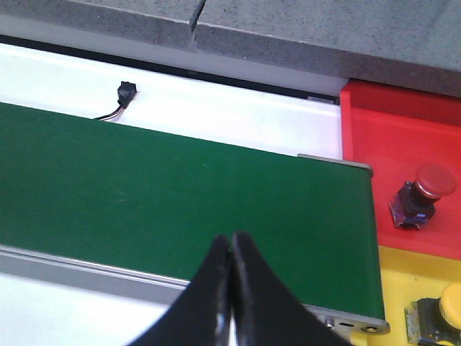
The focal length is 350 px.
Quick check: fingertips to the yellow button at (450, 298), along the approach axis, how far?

13.1 cm

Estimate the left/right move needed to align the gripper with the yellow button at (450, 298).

right by 17.2 cm

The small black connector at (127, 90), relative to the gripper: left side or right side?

left

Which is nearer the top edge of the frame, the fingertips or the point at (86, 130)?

the point at (86, 130)

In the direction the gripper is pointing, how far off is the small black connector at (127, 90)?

39.8 cm

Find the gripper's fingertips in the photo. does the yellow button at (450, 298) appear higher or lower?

lower

